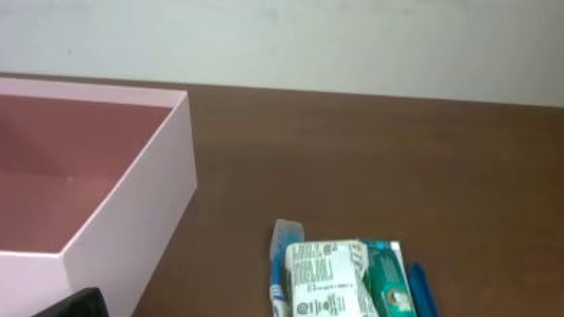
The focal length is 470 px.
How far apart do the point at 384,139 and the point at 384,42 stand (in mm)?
144

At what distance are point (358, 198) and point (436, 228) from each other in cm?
7.4

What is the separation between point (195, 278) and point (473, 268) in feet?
0.667

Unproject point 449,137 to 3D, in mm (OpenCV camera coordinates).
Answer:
(192, -24, 517)

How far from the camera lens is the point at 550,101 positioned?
0.594 m

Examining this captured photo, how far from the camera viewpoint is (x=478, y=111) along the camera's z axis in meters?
0.580

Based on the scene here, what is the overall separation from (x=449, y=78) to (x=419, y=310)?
0.384 metres

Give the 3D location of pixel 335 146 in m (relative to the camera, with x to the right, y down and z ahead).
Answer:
(0.058, -0.013, 0.499)

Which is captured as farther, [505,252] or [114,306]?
[505,252]

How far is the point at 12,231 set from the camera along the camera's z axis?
0.381m

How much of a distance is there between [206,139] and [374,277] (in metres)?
0.263

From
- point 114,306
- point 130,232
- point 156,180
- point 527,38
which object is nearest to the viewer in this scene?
point 114,306

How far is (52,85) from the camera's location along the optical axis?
0.401m

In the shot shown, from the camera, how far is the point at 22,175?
44.9 cm

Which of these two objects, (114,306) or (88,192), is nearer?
(114,306)

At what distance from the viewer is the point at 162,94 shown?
0.385 metres

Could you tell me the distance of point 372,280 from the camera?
0.308m

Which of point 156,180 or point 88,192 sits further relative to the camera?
point 88,192

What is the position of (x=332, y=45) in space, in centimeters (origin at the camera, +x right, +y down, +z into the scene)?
(6.5, -14.5, 59.0)

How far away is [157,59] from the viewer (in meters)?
0.628

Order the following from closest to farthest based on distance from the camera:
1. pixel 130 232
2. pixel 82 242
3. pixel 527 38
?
pixel 82 242, pixel 130 232, pixel 527 38

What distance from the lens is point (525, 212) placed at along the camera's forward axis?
1.302ft

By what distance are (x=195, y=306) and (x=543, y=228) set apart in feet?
0.944
